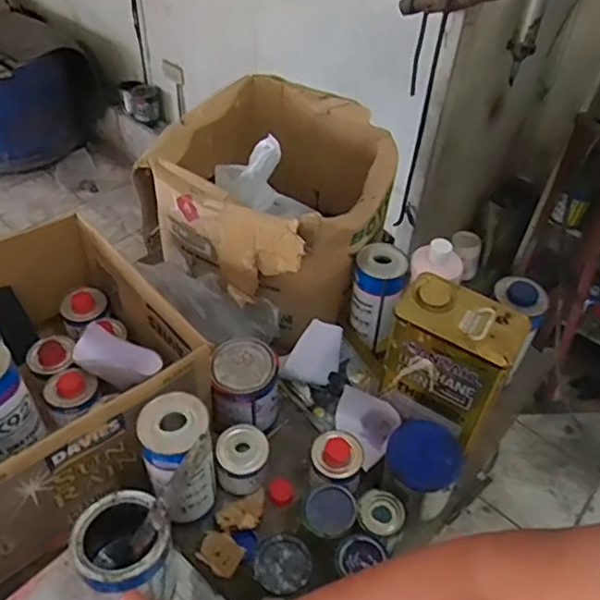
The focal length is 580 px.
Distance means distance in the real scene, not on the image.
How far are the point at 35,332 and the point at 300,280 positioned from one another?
44.5cm

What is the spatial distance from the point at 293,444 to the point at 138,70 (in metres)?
2.217

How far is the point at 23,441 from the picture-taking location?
0.767 m

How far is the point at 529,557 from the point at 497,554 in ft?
0.069

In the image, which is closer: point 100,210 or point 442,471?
point 442,471

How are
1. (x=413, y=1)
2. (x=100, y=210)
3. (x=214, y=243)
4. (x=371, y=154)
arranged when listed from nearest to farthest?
(x=214, y=243) → (x=371, y=154) → (x=413, y=1) → (x=100, y=210)

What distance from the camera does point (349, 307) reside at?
0.982m

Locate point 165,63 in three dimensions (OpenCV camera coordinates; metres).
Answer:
(-0.539, -0.947, 2.291)

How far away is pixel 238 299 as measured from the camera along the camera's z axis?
90.5cm

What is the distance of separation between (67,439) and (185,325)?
0.206 metres

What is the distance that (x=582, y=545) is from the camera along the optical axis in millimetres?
350

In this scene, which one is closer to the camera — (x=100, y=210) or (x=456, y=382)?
(x=456, y=382)

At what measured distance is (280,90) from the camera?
42.58 inches

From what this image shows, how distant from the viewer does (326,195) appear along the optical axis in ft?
3.987

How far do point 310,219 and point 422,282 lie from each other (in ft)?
0.603

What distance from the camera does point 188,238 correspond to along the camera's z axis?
0.956m

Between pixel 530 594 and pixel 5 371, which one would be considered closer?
pixel 530 594

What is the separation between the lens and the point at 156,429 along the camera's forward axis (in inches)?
27.06

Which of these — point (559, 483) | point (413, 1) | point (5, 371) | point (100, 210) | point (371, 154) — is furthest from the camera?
point (100, 210)

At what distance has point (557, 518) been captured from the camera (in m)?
1.580

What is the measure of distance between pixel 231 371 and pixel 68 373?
0.242 meters

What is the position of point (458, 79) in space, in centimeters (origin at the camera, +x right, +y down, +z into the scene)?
(35.9, -50.1, 127.5)

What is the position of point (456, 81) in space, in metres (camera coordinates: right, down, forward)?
(0.355, -0.496, 1.278)
